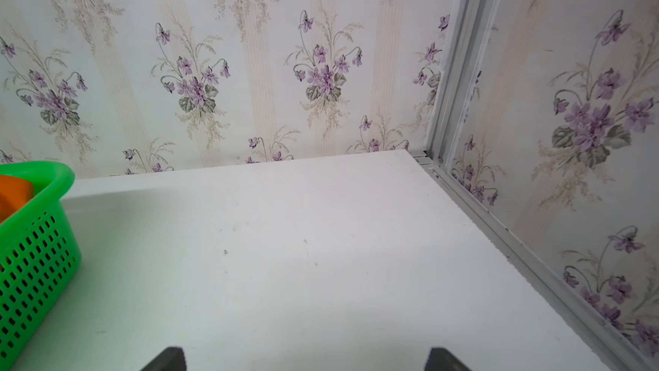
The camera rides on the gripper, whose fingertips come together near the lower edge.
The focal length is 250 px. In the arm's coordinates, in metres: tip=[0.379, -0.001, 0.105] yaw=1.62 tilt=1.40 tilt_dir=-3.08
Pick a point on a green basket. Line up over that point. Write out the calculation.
Green basket: pixel (0, 289)
Where the gripper would land: below the picture
Error right in the picture ≈ -0.230 m
Error up in the picture ≈ 0.074 m
Picture right, in the arm's axes = (cos(yaw), sin(yaw)) = (cos(1.62), sin(1.62)) = (-0.049, 0.999)
Picture up, in the arm's axes = (-sin(yaw), cos(yaw)) = (-0.999, -0.049)
Move = error right * picture right + error up * picture up = -0.230 * (-0.049, 0.999) + 0.074 * (-0.999, -0.049) = (-0.063, -0.233) m
Target = tip + move = (0.379, -0.001) + (-0.063, -0.233) = (0.316, -0.234) m
Length of the move = sqrt((-0.063)^2 + (-0.233)^2) = 0.241 m
Lined up before moving (within 0.02 m)? 0.241 >= 0.02, so no
